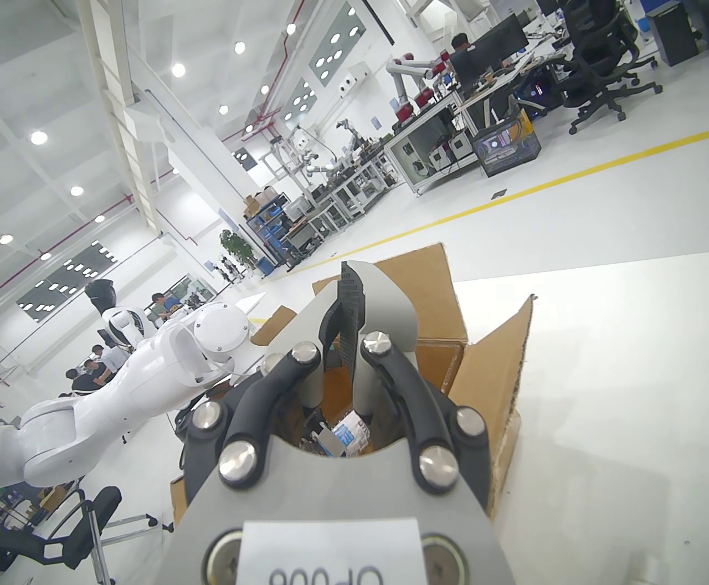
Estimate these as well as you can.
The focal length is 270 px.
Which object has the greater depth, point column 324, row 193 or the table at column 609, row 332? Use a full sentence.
Of point column 324, row 193 and the table at column 609, row 332, the more remote from the camera is point column 324, row 193.
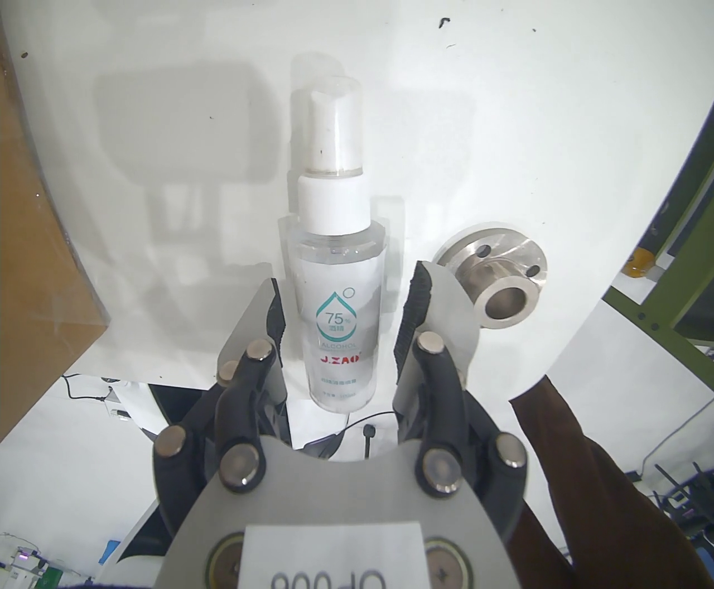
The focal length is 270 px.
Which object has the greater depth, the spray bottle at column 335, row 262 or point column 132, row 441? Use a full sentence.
Of the spray bottle at column 335, row 262 and point column 132, row 441, the more remote from the camera is point column 132, row 441.
